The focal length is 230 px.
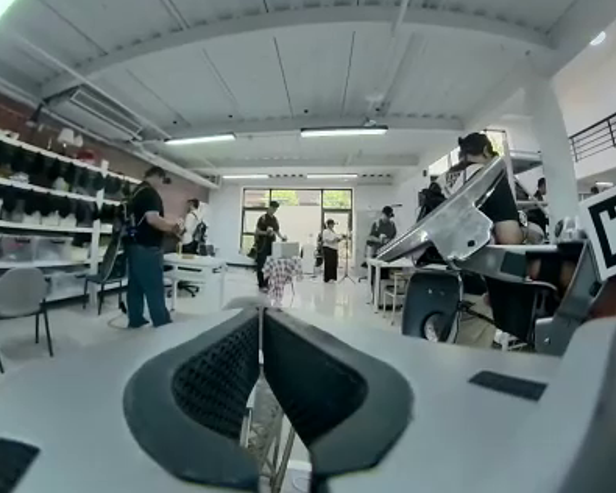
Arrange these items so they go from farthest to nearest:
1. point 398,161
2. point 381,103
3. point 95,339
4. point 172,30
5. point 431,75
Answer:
point 398,161, point 381,103, point 431,75, point 95,339, point 172,30

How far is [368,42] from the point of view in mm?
1706

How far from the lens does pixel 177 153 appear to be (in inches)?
162.94

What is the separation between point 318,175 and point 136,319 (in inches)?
171.04

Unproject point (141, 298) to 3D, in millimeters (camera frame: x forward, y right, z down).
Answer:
(2091, -1677, 622)

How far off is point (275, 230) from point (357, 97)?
8.769 ft

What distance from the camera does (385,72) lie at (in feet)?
6.679

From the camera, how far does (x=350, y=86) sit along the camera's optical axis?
96.06 inches

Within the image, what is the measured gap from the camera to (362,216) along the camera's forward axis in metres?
5.536

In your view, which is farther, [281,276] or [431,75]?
[281,276]

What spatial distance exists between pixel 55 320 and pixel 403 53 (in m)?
4.615

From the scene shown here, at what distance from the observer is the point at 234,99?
2.570m

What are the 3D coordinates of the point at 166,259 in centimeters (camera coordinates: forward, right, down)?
(244.2, -161.6, 21.3)

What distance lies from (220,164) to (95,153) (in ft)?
8.291

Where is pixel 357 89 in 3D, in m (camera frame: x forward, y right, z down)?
(2.510, 0.693, -1.876)

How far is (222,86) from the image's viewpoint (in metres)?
2.251

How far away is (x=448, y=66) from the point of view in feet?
6.549

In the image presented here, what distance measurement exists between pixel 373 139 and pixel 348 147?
1.877 feet

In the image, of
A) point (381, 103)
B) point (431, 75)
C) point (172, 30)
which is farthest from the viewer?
point (381, 103)

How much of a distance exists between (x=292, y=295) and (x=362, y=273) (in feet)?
6.953

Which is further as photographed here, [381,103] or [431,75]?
[381,103]

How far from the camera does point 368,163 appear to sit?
4.868m

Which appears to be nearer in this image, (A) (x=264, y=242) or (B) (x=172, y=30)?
(B) (x=172, y=30)
